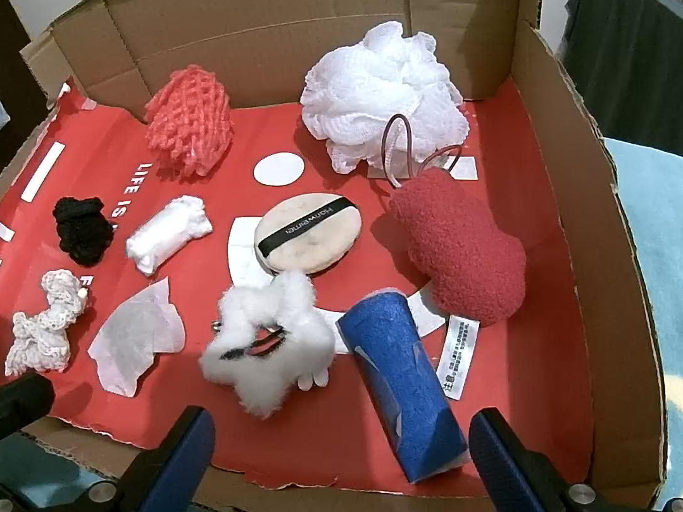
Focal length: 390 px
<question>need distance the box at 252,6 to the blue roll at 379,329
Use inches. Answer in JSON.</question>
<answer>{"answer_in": 8.7}</answer>
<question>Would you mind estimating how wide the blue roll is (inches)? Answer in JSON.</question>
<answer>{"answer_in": 1.0}</answer>
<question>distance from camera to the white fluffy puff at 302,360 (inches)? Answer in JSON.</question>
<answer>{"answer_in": 5.9}</answer>
